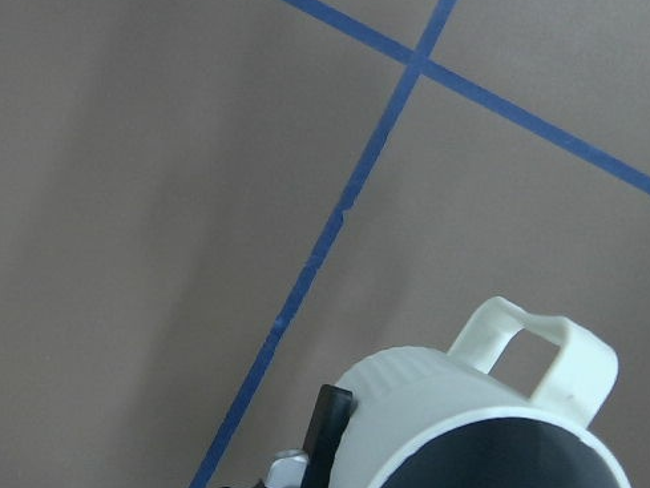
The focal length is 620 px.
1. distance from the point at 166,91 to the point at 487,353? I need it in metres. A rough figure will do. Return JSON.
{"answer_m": 0.25}
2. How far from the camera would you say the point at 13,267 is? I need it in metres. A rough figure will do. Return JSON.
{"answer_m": 0.38}
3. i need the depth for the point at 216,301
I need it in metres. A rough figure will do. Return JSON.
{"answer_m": 0.39}
